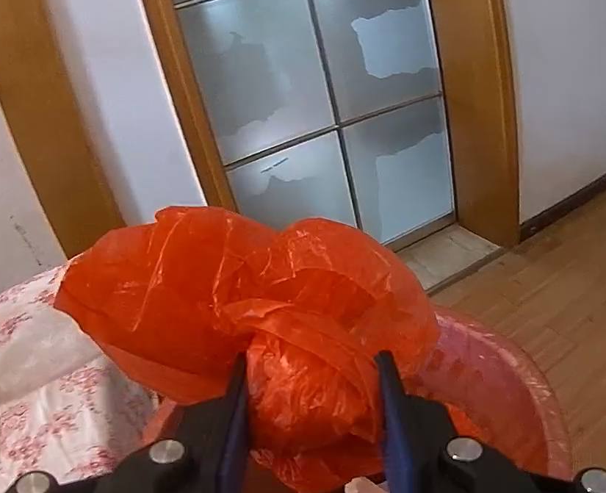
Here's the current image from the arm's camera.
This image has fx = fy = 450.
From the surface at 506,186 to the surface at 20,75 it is 150 cm.
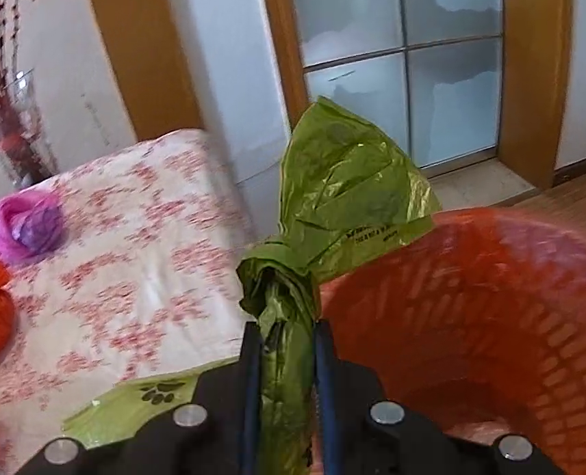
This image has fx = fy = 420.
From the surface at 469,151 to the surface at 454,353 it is 146 cm.
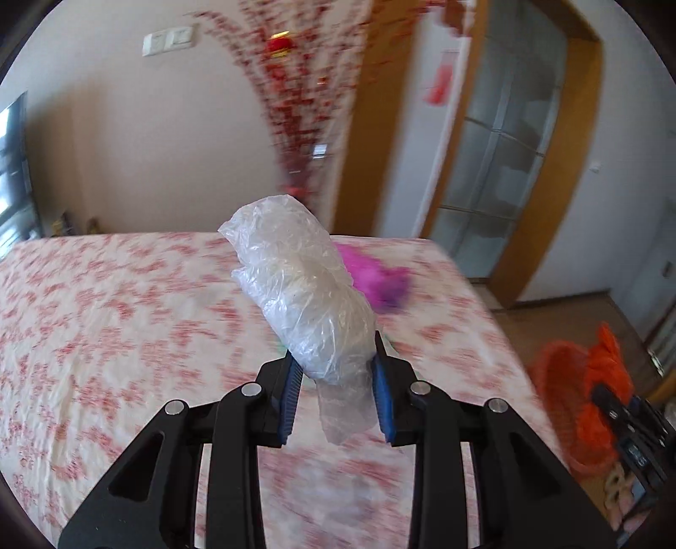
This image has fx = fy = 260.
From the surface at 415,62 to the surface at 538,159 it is 118 cm.
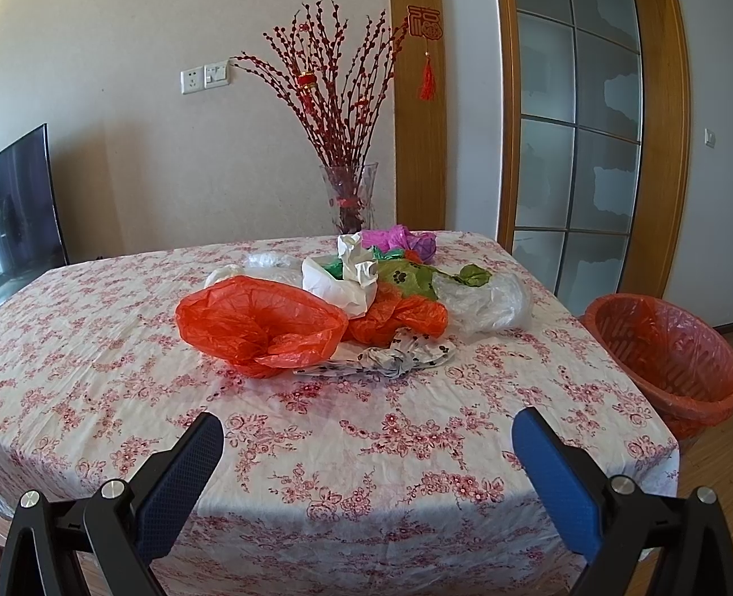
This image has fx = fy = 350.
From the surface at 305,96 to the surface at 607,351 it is 67 cm.
